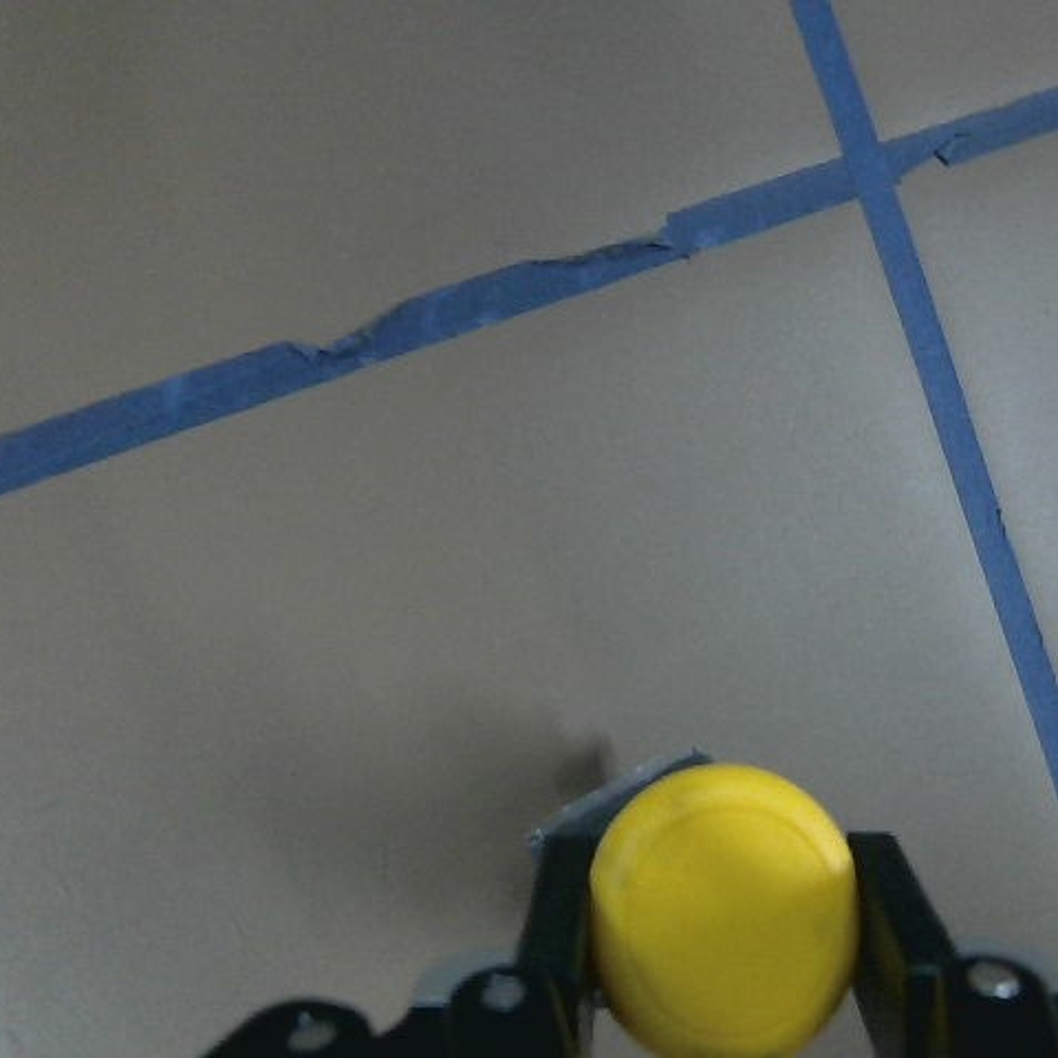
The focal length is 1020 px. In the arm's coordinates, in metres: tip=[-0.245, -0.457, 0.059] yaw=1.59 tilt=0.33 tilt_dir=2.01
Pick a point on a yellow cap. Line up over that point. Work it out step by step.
Yellow cap: pixel (721, 880)
Spot straight below the gripper: (719, 905)
Error right in the image ~ -0.008 m
Error up in the image ~ 0.010 m
Image right, in the arm's axes = (cos(yaw), sin(yaw)) = (cos(1.59), sin(1.59)) = (-0.019, 1.000)
Image up, in the arm's axes = (-sin(yaw), cos(yaw)) = (-1.000, -0.019)
Move = error right * image right + error up * image up = -0.008 * (-0.019, 1.000) + 0.010 * (-1.000, -0.019) = (-0.010, -0.008) m
Goal = tip + move = (-0.245, -0.457) + (-0.010, -0.008) = (-0.255, -0.465) m
Length of the move = sqrt((-0.010)**2 + (-0.008)**2) = 0.013 m
Lined up to begin with (within 0.02 m)? 0.013 < 0.02, so yes
